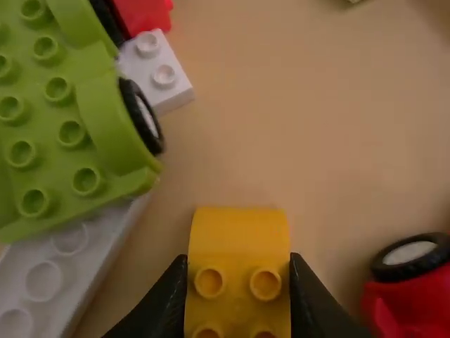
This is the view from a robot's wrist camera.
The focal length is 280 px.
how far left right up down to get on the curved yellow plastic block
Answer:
0.2 cm to the right, 1.2 cm up
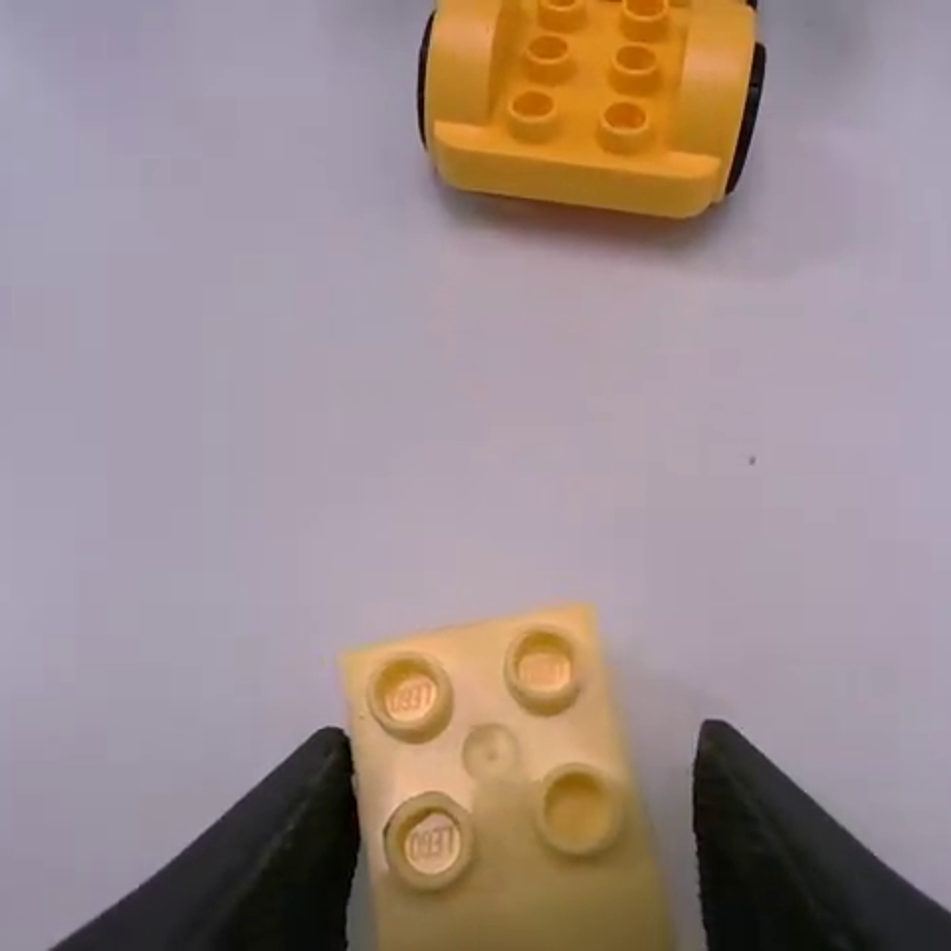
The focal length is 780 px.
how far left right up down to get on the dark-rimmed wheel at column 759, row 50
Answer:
4.1 cm to the right, 8.2 cm up
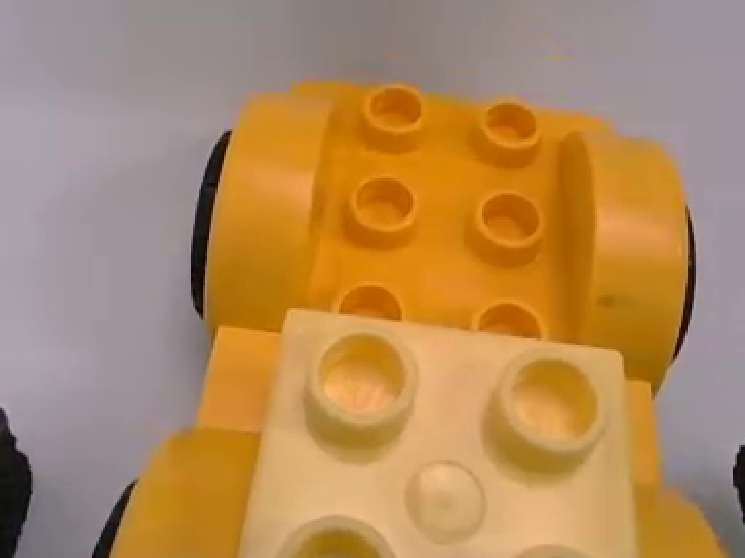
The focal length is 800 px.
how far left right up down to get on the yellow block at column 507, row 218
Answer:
1.7 cm to the right, 2.0 cm up
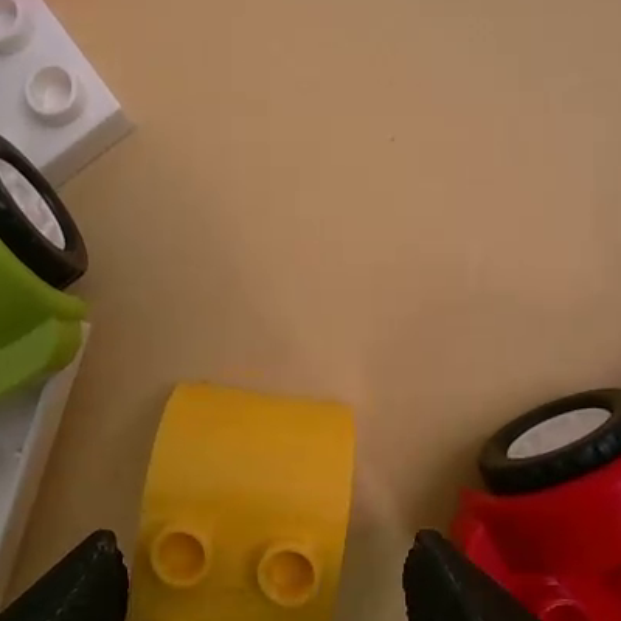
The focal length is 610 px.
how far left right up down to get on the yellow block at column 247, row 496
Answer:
0.2 cm to the left, 1.2 cm up
